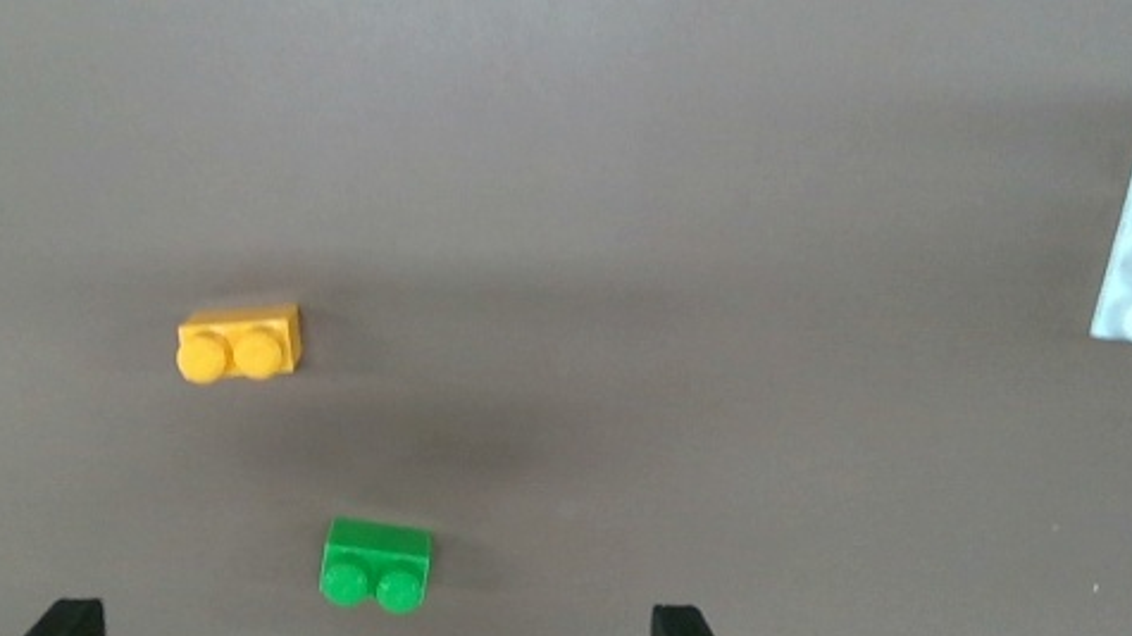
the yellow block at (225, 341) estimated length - 6.6 centimeters
